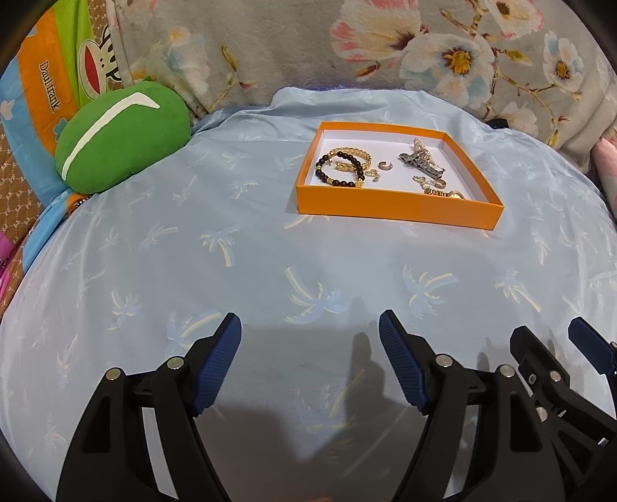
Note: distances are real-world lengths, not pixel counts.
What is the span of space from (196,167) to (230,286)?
0.24 meters

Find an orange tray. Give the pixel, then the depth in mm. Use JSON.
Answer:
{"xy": [397, 211], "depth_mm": 200}

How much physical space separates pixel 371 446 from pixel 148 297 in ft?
0.62

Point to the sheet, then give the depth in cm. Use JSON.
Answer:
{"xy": [231, 239], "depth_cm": 20.3}

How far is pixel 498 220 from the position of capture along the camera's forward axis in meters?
0.20

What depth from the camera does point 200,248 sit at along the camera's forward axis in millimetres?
198

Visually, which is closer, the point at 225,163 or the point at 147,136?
the point at 225,163

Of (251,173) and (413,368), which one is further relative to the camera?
(251,173)

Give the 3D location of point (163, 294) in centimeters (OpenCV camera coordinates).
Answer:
(-11.7, 3.5, 16.4)

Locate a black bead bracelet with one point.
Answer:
(339, 170)

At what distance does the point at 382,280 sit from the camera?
162 millimetres

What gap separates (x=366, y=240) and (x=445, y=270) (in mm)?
71

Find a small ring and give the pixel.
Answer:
(385, 165)

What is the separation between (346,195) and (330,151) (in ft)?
0.43

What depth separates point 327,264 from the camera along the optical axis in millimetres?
176

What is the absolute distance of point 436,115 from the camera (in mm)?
340

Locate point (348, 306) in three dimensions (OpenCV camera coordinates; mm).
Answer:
(26, 36, 149)

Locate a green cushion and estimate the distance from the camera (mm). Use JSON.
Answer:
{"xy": [123, 137], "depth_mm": 333}

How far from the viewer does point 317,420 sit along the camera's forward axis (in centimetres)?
10.0

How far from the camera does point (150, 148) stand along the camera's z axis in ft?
1.22

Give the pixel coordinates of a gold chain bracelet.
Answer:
(353,152)

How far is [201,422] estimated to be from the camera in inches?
3.84

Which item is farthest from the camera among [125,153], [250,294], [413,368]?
[125,153]
